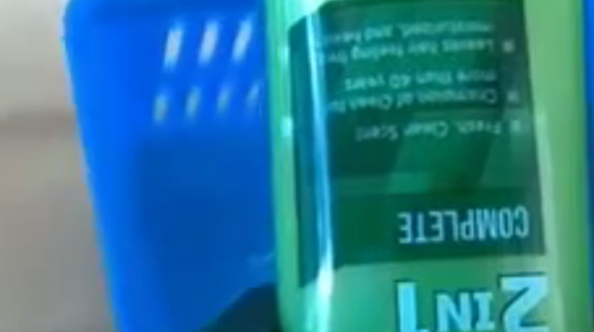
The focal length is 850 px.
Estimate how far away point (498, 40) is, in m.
0.084
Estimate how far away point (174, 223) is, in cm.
19.9
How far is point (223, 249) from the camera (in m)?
0.202
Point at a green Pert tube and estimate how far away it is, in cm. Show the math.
Pixel: (417, 199)
Opposite edges: (279, 252), (591, 242)
Apparent size = √((591 − 279)² + (252 − 242)²) = 312 px
True size ≈ 3.2 cm
Distance from the camera = focal length × true size / apparent size = 850 × 3.2 / 312 = 8.7 cm
